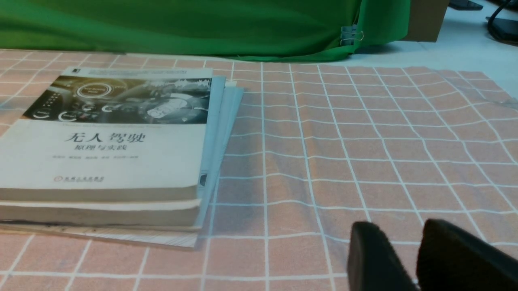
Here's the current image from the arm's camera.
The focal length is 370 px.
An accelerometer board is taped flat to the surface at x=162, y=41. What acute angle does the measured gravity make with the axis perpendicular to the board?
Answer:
around 64°
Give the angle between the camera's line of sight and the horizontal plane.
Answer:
around 35°
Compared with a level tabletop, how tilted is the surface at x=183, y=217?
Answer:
around 88°
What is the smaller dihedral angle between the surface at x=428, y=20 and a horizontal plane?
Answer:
around 88°
